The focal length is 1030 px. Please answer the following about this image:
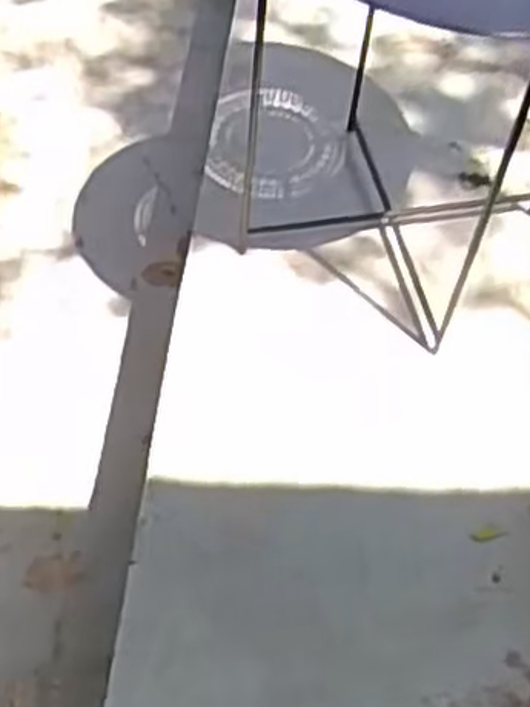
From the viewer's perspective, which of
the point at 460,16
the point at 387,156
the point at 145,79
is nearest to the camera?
the point at 460,16

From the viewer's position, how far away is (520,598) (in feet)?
3.99

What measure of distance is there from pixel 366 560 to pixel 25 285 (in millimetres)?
911

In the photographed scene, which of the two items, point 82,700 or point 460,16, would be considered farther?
point 82,700

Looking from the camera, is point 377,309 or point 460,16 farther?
point 377,309

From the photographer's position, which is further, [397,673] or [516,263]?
[516,263]

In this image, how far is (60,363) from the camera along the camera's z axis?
5.839ft

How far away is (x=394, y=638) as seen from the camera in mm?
1176

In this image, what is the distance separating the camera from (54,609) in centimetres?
144.5

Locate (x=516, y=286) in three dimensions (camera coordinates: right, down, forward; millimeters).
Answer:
(361, -94, 1506)

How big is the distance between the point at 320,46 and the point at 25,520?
0.98 metres

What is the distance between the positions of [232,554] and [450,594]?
26.2 cm

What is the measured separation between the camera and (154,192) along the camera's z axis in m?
2.01

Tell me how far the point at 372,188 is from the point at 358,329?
25.4 centimetres

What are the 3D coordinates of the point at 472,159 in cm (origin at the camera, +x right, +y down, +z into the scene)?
(34.1, -31.8, 174.3)

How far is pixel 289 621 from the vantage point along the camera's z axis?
3.868 feet

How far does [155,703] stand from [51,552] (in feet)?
1.51

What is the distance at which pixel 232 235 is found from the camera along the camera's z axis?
155.9 centimetres

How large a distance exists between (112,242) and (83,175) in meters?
0.16

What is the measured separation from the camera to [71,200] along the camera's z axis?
1.98 m

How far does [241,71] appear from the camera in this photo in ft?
6.05

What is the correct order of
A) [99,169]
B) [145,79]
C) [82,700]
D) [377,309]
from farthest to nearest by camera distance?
1. [145,79]
2. [99,169]
3. [377,309]
4. [82,700]

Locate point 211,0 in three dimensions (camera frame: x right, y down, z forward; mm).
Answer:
(-129, -831, 2497)
